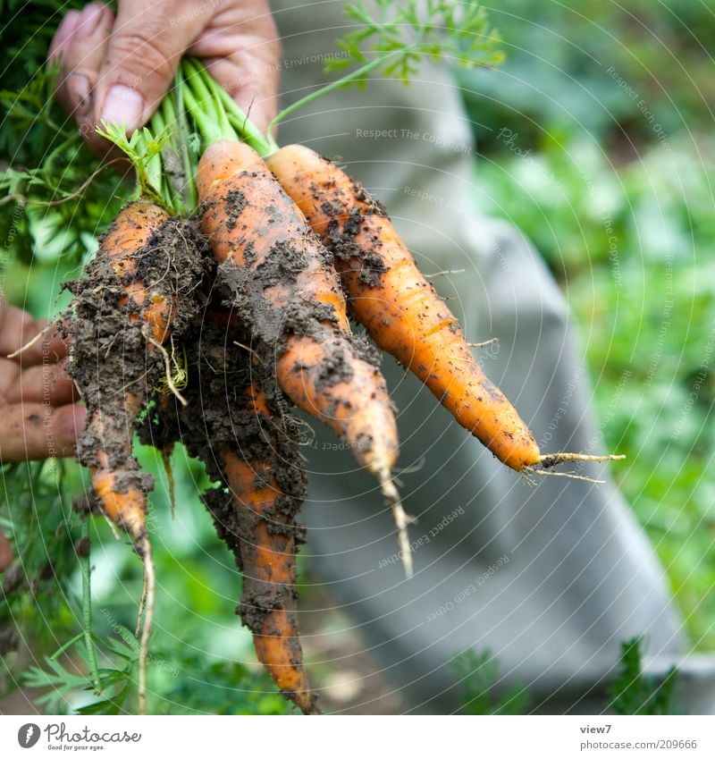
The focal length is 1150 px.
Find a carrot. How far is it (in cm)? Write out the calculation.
Pixel: (128, 362)
Edges: (138, 201), (142, 709)
Apparent span = √((142 - 138)² + (709 - 201)²) = 508 px
True span ≈ 19.5 cm
Depth = focal length × true span / apparent span = 1150 × 19.5 / 508 = 44.1 cm
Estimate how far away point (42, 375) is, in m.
0.53
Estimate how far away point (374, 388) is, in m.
0.42
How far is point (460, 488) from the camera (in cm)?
65.8
